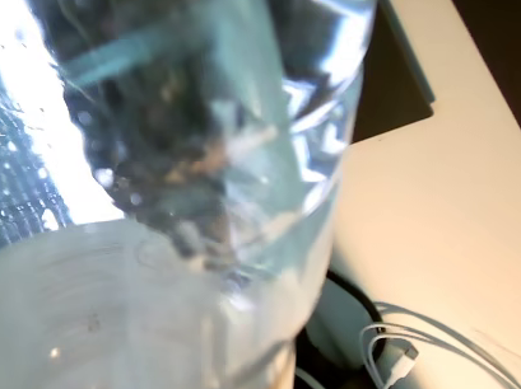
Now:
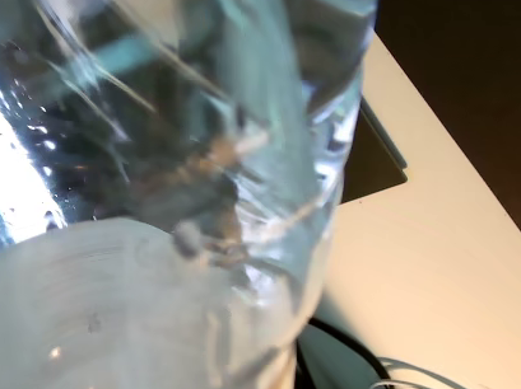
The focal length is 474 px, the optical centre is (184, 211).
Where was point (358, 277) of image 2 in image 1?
[365, 220]
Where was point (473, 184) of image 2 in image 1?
[499, 120]
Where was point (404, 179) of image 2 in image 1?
[429, 113]
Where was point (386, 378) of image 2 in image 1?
[379, 321]
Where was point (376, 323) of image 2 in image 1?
[376, 267]
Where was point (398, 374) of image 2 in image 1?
[391, 318]
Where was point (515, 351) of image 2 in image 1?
[515, 295]
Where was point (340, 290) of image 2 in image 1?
[344, 233]
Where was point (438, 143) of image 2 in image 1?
[470, 74]
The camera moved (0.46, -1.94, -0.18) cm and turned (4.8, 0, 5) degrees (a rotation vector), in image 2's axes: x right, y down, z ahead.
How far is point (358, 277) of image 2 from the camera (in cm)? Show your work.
Match in image 1: (365, 220)
Lens distortion: small
Corrected for the turn = (365, 220) rotated by (-4.8, 0, -5) degrees = (368, 244)
Shift in y = 244 - 277 = -33 px
Pixels from centre = 244 - 211 = 33 px
Depth = (focal length * move down - pixels from centre * move ahead) / shift = (474 * (-1.94) - 33 * (-0.18)) / (-33) = (-919.56 - (-5.94)) / (-33) = -913.62 / (-33) = 27.7 cm
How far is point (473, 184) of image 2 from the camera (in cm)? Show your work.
Match in image 1: (499, 120)
Lens distortion: too large to triangulate
Estimated depth ~ 19.4 cm
